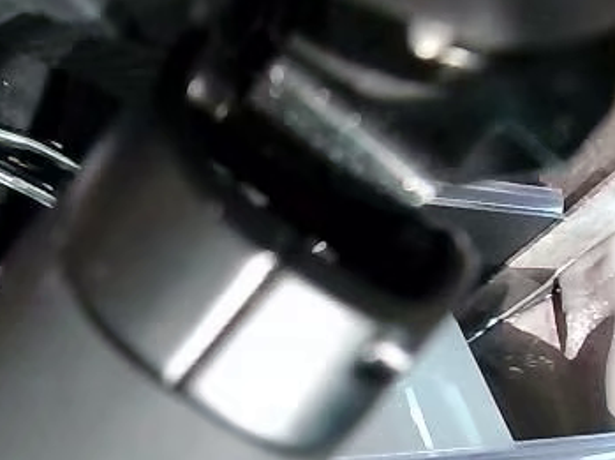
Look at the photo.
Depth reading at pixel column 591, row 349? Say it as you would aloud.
one hundred seven centimetres

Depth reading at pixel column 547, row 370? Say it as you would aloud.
one hundred eleven centimetres

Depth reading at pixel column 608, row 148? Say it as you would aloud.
ninety-one centimetres

